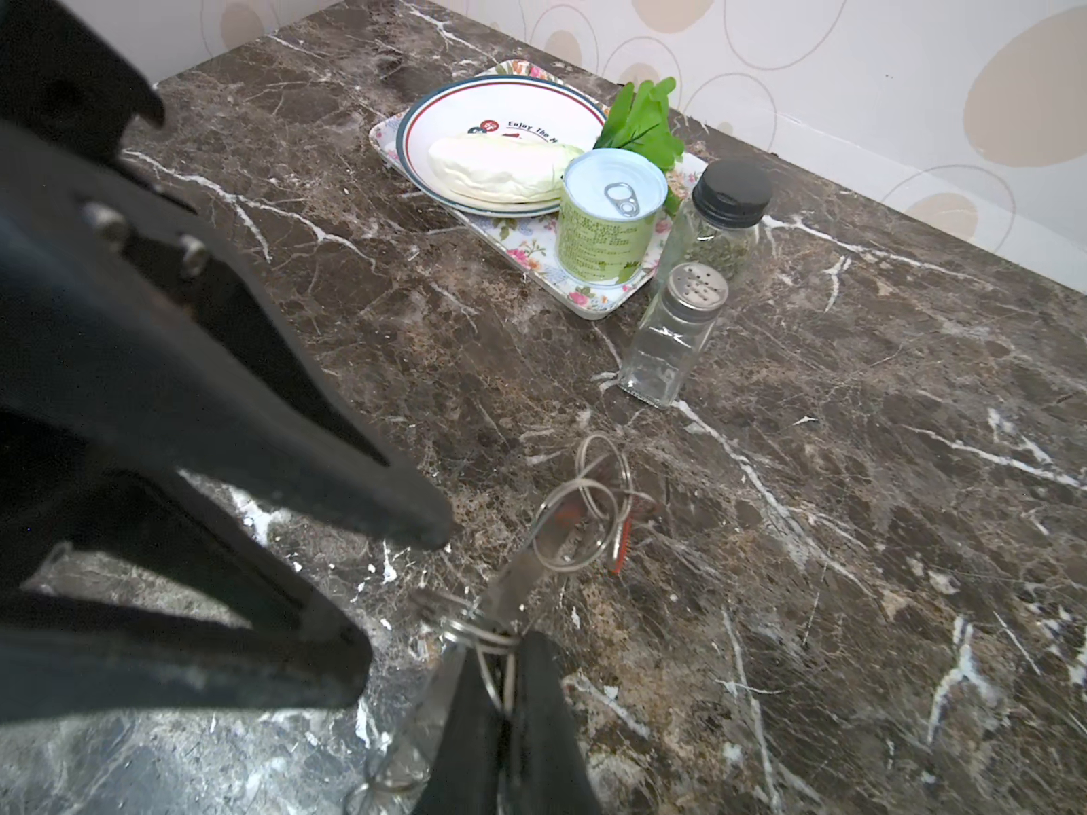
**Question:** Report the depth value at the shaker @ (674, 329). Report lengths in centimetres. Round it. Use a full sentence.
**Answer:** The shaker @ (674, 329) has a depth from the camera of 26 cm.

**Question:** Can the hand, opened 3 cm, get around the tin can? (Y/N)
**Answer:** N

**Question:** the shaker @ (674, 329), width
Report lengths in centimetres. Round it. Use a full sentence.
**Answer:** The shaker @ (674, 329) is roughly 4 cm across.

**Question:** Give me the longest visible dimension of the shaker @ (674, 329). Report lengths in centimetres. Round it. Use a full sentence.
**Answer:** Based on the photo, the length of the shaker @ (674, 329) is estimated at 9 cm.

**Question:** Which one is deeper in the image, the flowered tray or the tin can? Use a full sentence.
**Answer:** Between the tin can and the flowered tray, the one lying at greater depth is the flowered tray.

